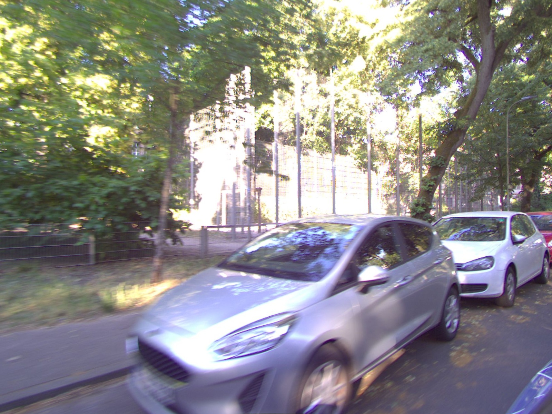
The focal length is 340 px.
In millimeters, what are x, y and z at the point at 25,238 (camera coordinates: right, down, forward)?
(-4872, 581, 6611)

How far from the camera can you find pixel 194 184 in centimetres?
2229

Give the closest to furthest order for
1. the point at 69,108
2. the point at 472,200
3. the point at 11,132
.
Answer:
the point at 69,108, the point at 11,132, the point at 472,200

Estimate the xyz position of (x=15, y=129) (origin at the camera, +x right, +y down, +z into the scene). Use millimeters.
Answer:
(-5544, -1591, 7227)

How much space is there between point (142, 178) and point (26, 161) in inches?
86.0

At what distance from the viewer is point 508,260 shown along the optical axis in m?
5.31

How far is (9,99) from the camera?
7162 mm

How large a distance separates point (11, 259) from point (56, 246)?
1561mm

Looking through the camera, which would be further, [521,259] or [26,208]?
[26,208]

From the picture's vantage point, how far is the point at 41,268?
6336 millimetres

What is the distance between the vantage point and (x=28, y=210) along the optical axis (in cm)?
828

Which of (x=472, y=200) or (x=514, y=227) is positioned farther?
(x=472, y=200)

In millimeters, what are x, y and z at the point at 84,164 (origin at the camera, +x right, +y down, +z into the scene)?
(-4492, -957, 7987)

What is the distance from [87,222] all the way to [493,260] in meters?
7.26

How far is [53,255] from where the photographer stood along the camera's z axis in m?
7.19

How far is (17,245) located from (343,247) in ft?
22.6

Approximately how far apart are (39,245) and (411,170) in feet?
52.6

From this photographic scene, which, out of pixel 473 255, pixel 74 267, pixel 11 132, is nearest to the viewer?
pixel 473 255

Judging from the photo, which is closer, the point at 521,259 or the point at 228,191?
the point at 521,259

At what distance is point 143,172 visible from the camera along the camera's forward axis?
27.5 ft

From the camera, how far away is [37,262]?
6677 millimetres

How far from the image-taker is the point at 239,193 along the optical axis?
12951 millimetres

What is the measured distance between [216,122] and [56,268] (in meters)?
4.08
